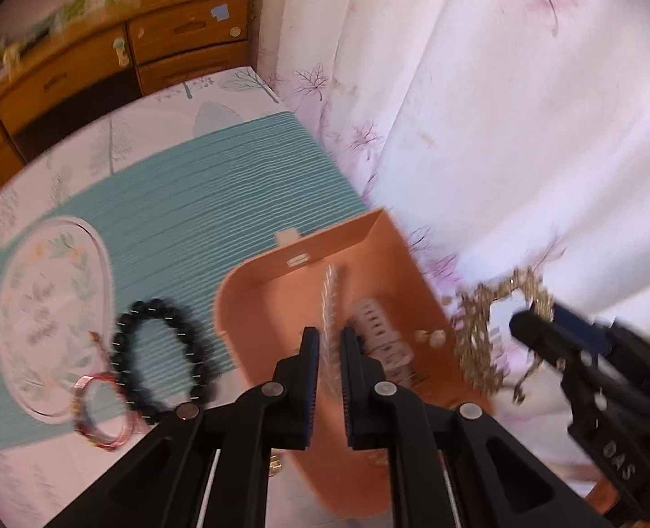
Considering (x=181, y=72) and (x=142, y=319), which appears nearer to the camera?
(x=142, y=319)

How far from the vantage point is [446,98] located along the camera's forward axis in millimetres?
217

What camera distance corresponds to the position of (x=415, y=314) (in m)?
0.199

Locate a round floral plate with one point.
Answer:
[49,309]

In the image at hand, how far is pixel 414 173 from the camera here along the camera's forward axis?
311 mm

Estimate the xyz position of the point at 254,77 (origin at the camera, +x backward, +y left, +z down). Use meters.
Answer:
(-0.321, 0.101, -0.263)

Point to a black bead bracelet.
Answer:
(157,360)

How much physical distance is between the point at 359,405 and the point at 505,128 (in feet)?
0.862

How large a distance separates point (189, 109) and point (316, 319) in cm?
29.3

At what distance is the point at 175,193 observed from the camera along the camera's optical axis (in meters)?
0.226

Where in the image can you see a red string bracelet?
(100, 409)

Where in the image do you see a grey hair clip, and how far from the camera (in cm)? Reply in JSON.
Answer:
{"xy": [382, 337], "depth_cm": 18.8}

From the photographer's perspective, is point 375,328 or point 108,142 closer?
point 375,328

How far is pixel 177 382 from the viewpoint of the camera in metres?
0.166

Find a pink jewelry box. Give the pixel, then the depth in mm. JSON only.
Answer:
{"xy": [382, 256], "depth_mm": 221}

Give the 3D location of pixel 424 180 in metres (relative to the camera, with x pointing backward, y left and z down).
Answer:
(-0.305, -0.118, -0.099)

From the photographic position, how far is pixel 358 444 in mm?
64

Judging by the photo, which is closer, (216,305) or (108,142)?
(216,305)

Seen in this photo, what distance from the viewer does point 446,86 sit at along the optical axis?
20.9cm

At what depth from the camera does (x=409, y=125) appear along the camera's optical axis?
0.893 ft

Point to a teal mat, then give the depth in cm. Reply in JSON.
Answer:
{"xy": [212, 191], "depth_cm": 23.2}

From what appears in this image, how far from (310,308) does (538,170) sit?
251 mm

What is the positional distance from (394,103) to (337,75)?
4.38 inches
